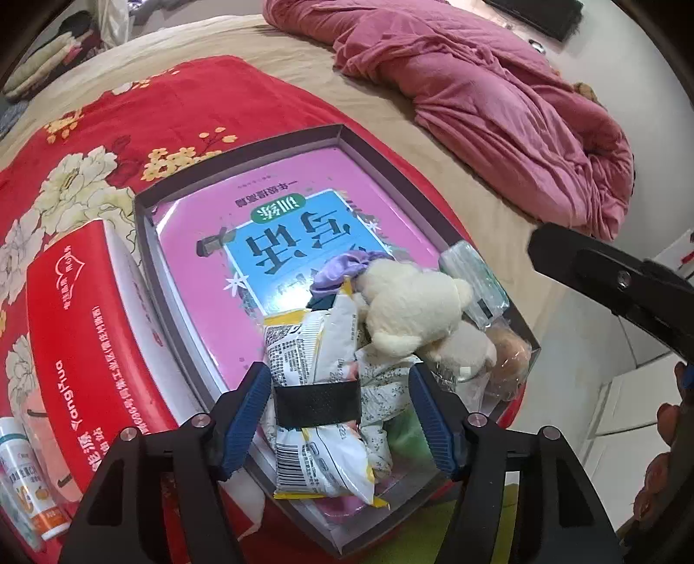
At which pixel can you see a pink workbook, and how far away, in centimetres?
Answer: (277, 242), 20.3 cm
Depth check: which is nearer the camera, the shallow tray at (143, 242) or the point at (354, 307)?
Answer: the point at (354, 307)
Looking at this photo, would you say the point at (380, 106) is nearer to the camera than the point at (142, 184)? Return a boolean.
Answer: false
